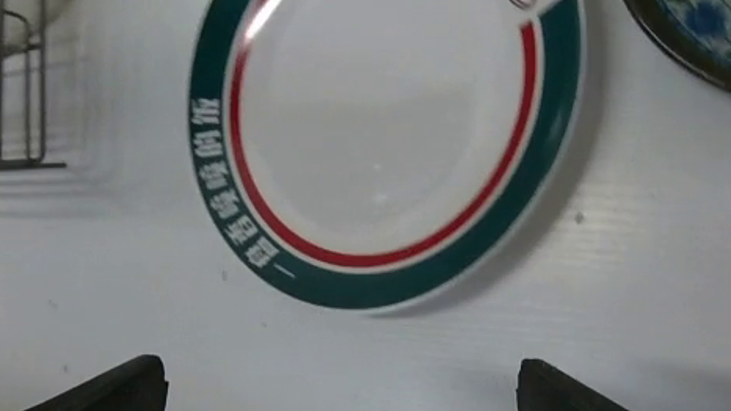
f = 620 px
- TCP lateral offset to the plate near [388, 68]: 0.6 inches to the right.
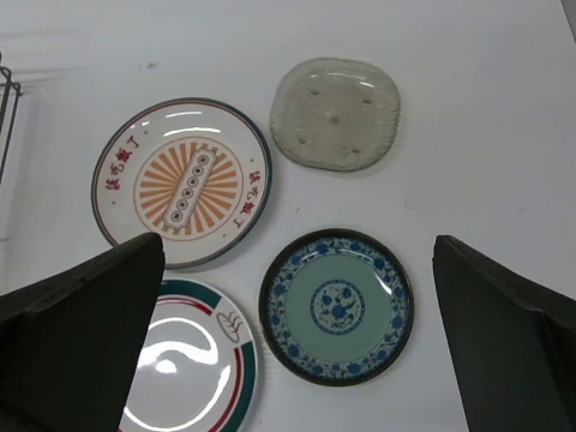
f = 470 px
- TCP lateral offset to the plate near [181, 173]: 5.7 inches to the left.
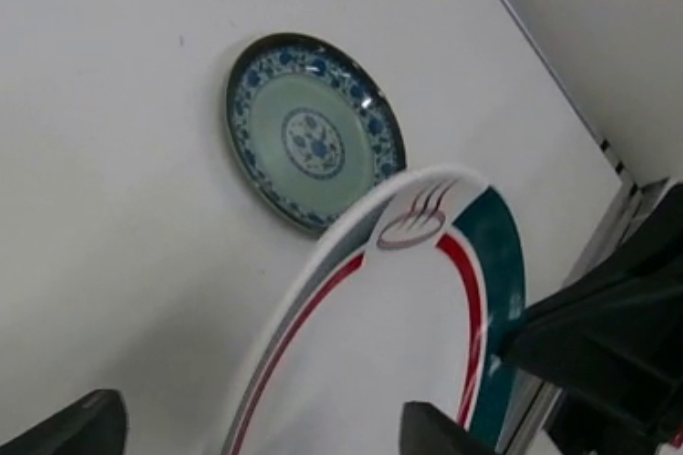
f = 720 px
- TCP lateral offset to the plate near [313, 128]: 0.9 inches to the right.
